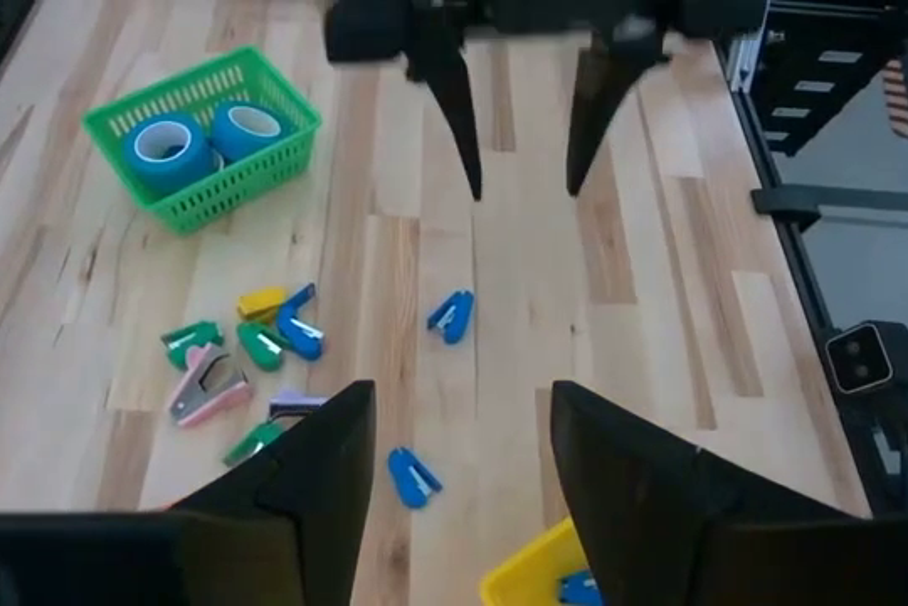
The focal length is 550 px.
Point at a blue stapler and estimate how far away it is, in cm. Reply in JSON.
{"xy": [449, 320], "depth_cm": 40.4}
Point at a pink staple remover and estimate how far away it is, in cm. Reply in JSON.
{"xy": [195, 403], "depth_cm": 36.7}
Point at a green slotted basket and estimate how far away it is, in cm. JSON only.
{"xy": [239, 76], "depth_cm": 46.9}
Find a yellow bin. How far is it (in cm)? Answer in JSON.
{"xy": [517, 579], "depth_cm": 30.2}
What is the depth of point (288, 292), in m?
0.422
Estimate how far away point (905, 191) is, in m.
1.651
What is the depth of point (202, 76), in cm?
45.1
